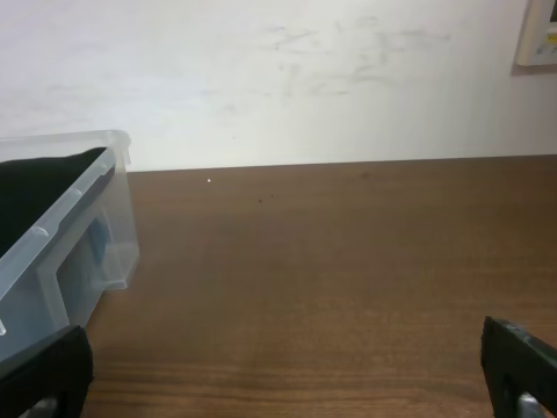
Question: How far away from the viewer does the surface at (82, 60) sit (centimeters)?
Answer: The surface at (82, 60) sits about 55.1 centimeters away.

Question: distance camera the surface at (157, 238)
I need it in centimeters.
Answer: Looks like 44.9 centimeters.

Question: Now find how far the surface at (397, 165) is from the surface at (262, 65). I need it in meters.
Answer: 0.261 meters or so.

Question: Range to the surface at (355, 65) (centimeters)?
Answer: Roughly 54.7 centimeters.

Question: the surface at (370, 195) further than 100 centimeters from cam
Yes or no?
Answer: no

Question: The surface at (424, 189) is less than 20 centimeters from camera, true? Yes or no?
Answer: no

